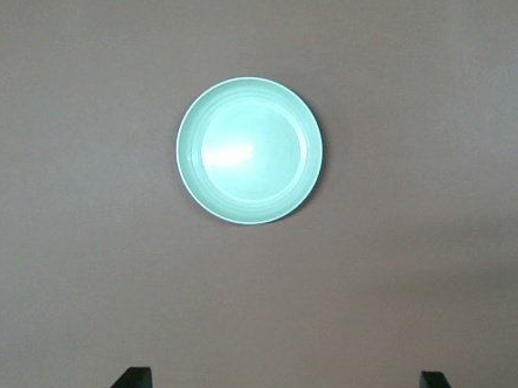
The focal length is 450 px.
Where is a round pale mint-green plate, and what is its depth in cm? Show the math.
Position in the image: (248, 136)
Edge pixels: (249, 77), (249, 223)
Span in the image = 223 − 77 = 146 px
Real span ≈ 19.8 cm
Depth = focal length × real span ÷ span in the image = 450 × 19.8 ÷ 146 = 61.0 cm
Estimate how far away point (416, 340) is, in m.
0.668
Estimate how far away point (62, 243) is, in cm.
65.2
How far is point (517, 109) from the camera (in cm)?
63.9
